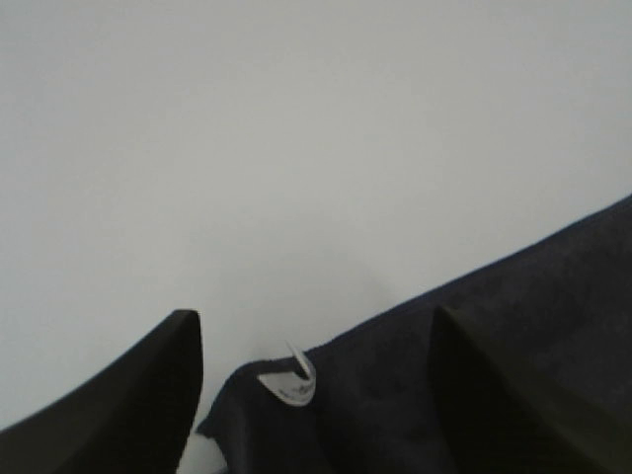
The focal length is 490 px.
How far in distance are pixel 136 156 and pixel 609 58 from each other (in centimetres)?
31.7

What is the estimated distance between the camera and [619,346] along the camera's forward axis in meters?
0.192

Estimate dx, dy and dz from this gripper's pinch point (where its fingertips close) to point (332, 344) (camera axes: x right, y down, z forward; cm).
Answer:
(0.8, 2.2, 8.4)

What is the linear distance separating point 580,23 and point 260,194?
28.3cm

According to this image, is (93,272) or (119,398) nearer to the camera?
(119,398)

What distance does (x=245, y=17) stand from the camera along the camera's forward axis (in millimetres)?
429

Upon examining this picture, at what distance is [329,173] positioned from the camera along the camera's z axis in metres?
0.276

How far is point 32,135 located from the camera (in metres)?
0.331

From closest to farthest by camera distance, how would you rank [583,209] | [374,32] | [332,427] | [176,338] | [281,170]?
[176,338] → [332,427] → [583,209] → [281,170] → [374,32]

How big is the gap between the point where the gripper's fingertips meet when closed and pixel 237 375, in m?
0.063

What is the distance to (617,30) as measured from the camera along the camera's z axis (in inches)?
14.09

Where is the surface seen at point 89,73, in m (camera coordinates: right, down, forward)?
(-0.176, -0.111, 0.385)

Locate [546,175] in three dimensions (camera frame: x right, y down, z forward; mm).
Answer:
(122, -21, 259)

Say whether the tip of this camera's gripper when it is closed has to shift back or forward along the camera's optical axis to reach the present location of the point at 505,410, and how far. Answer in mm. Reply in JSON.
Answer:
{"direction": "back", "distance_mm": 40}

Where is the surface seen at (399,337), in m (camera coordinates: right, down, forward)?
(0.036, 0.051, 0.204)

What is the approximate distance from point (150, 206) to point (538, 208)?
0.204m

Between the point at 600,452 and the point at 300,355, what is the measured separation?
14.1 cm

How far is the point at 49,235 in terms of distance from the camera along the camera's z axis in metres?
0.265

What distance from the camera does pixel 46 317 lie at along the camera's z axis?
0.230 meters

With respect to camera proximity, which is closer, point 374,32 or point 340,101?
point 340,101

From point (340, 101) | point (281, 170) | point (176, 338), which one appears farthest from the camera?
point (340, 101)

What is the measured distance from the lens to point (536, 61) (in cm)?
33.6

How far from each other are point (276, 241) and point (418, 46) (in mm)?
209

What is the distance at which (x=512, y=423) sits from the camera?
78 mm

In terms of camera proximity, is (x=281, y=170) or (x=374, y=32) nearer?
(x=281, y=170)

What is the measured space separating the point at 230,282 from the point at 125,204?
0.088 m

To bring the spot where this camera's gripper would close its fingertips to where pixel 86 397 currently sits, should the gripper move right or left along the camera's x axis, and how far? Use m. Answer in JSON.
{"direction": "left", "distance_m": 0.036}
